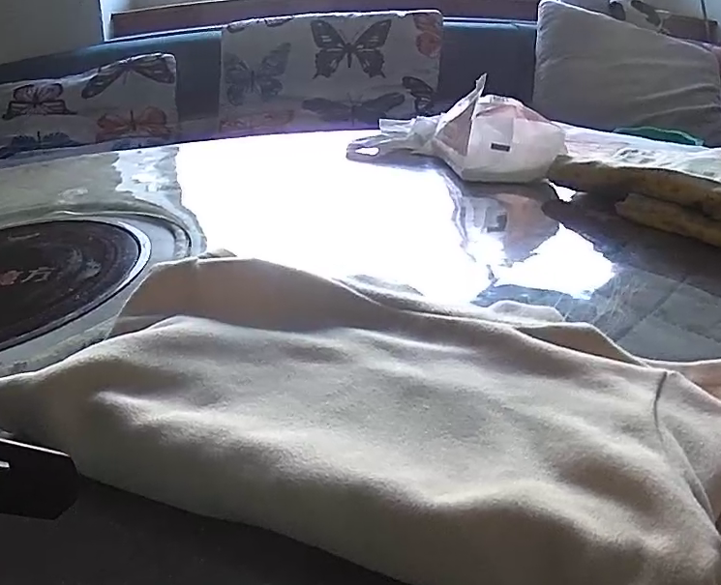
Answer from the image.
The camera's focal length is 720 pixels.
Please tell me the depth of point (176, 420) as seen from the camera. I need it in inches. about 9.4 in
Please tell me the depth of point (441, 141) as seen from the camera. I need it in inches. about 24.8 in
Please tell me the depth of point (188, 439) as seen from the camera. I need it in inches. about 9.0 in
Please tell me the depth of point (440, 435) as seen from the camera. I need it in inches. about 9.2 in
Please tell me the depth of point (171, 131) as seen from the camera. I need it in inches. about 76.9 in
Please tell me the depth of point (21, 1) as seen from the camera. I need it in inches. about 77.4 in
